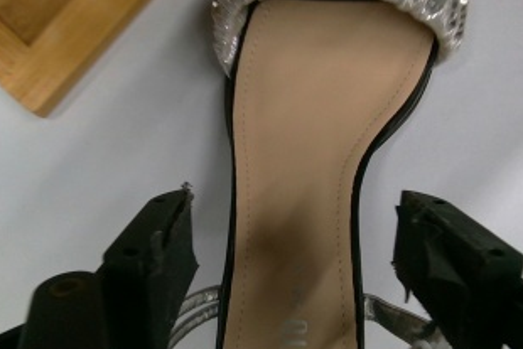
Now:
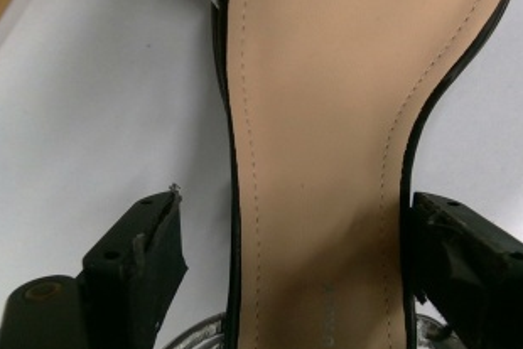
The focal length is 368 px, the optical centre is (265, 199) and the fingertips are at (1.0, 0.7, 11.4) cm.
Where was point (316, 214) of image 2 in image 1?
[292, 213]
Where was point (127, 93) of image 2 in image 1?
[160, 130]
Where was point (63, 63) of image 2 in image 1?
[118, 108]
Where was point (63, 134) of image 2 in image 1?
[108, 158]
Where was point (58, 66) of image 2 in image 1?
[115, 110]
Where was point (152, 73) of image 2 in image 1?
[180, 118]
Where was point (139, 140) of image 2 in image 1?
[164, 162]
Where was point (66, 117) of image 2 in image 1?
[114, 145]
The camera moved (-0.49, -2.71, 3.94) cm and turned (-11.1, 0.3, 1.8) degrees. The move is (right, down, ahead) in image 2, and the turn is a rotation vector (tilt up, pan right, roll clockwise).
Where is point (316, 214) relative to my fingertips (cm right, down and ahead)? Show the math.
Same point in image 1: (292, 213)
Lens distortion: small
With the camera's turn undone = (292, 213) rotated by (11.1, -0.3, -1.8) degrees = (290, 140)
Shift in y = 140 - 214 = -74 px
Pixels from centre = 140 - 199 = -59 px
Depth = (focal length × move down - pixels from centre × move ahead) / shift = (368 × (-2.71) - (-59) × 3.94) / (-74) = (-997.28 - (-232.46)) / (-74) = -764.82 / (-74) = 10.3 cm
Right of the camera = (x - centre x) × depth / focal length = (316 - 265) × 10.3 / 368 = 1.4 cm
Down from the camera = (y - centre y) × depth / focal length = (214 - 199) × 10.3 / 368 = 0.4 cm
Offset = (right, down, depth) - fingertips = (1.4, 0.4, 10.3) - (1.0, 0.7, 11.4) = (0.4, -0.3, -1.1) cm
Would closing now pinch that exact spot? yes
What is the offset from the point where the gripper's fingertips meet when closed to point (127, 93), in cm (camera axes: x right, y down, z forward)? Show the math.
Same point in image 1: (160, 130)
Lens distortion: small
With the camera's turn undone = (160, 130) rotated by (11.1, -0.3, -1.8) degrees = (148, 56)
Shift in y = 56 - 93 = -37 px
Pixels from centre = 56 - 199 = -143 px
Depth = (focal length × move down - pixels from centre × move ahead) / shift = (368 × (-2.71) - (-143) × 3.94) / (-37) = (-997.28 - (-563.42)) / (-37) = -433.86 / (-37) = 11.7 cm
Right of the camera = (x - centre x) × depth / focal length = (127 - 265) × 11.7 / 368 = -4.4 cm
Down from the camera = (y - centre y) × depth / focal length = (93 - 199) × 11.7 / 368 = -3.4 cm
Offset = (right, down, depth) - fingertips = (-4.4, -3.4, 11.7) - (1.0, 0.7, 11.4) = (-5.4, -4.1, 0.3) cm
Would closing now pinch that exact spot? no
